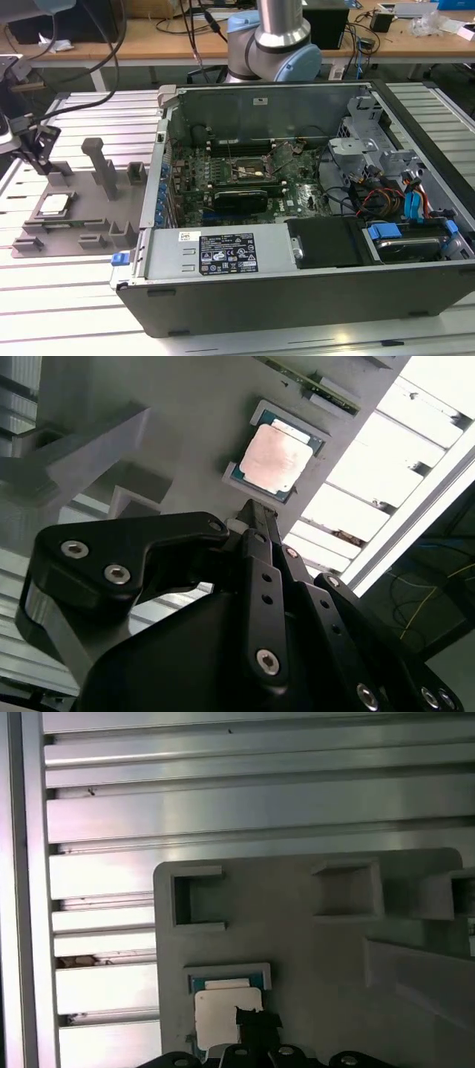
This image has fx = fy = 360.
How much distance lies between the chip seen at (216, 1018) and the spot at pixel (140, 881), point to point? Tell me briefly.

Roughly 106 mm in a straight line.

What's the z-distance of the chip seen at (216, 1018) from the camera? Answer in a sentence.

It's about 228 mm away.

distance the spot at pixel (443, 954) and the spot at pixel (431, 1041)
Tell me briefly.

About 125 mm.

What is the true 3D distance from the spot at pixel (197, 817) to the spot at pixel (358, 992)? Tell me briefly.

Roughly 165 mm.

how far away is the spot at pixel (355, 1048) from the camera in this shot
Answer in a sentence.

It's about 246 mm away.

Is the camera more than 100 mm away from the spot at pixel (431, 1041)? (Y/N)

Y

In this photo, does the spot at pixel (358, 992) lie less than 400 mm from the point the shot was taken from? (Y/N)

Y

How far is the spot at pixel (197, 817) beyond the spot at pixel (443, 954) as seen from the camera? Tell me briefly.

by 95 mm

